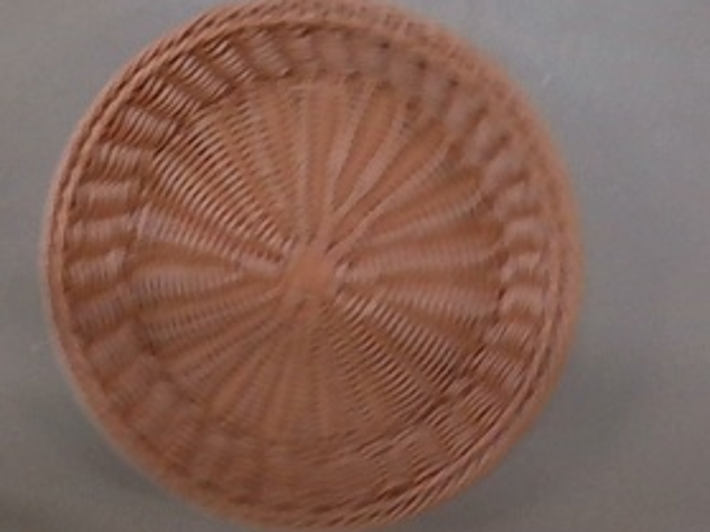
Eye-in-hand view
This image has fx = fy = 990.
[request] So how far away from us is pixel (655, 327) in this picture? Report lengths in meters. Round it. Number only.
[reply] 0.59
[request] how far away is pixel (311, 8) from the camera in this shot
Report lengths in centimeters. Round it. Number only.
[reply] 52
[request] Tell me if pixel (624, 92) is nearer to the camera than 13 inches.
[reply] nope
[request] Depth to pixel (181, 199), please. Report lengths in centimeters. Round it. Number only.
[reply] 58
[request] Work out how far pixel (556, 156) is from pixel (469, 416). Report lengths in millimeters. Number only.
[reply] 152
